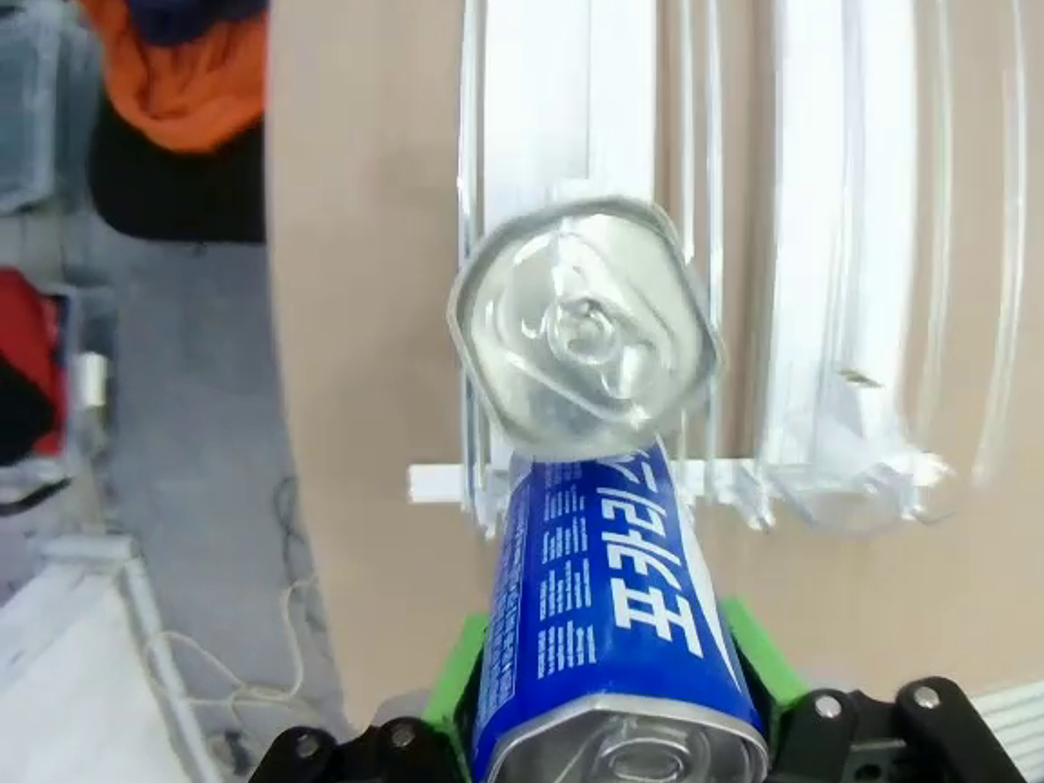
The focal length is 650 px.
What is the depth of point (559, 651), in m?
0.104
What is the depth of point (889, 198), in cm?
24.8
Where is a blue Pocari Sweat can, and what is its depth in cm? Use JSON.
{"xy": [618, 725], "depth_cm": 9.2}
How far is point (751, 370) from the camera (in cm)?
27.3
